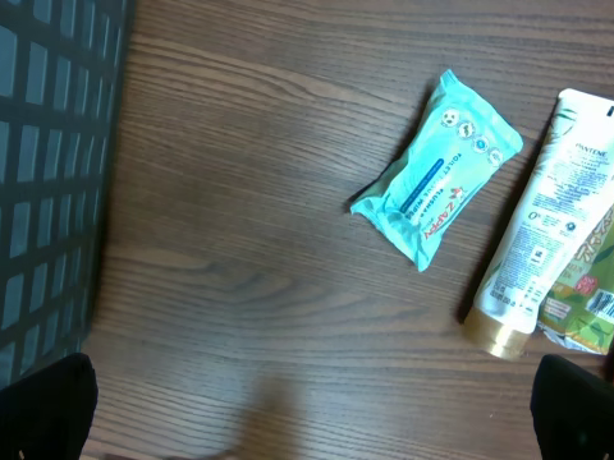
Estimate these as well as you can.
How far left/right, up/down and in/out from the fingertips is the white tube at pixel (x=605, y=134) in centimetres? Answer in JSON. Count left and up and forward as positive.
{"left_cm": -22.4, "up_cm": 0.2, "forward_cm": 23.9}
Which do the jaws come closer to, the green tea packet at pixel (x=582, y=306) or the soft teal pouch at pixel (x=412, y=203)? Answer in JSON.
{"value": "soft teal pouch"}
